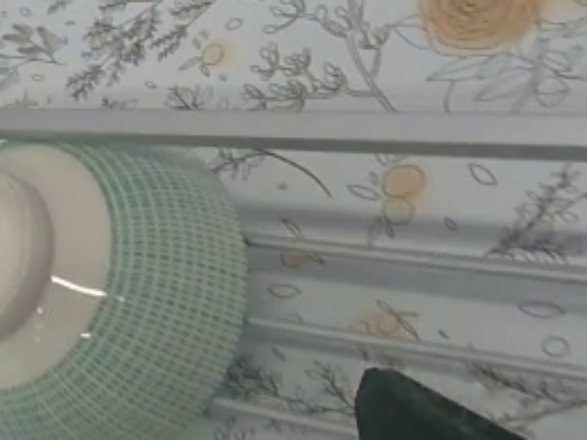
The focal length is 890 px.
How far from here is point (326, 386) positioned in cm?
28.5

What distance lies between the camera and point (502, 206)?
28.2cm

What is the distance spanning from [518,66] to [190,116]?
4.74 inches

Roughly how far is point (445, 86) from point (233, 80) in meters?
0.078

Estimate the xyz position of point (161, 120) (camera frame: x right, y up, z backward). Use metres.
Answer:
(-0.033, 0.025, -0.222)

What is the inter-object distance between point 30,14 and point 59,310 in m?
0.212

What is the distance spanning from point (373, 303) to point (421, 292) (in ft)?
0.049

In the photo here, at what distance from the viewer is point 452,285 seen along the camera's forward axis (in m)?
0.280

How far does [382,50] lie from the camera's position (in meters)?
0.313

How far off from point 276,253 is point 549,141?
13.6cm

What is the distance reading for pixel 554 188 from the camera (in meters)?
0.278

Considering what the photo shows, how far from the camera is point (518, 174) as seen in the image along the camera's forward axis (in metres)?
0.283

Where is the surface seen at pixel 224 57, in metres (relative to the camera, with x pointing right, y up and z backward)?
(-0.027, 0.061, -0.339)

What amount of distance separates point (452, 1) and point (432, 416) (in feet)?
0.694

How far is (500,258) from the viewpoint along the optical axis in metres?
0.276

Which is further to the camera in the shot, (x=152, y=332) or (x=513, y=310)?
(x=513, y=310)

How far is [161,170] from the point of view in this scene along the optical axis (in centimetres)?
24.7

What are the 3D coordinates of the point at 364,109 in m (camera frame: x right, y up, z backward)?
(0.022, 0.036, -0.309)

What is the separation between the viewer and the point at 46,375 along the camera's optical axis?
0.733 feet
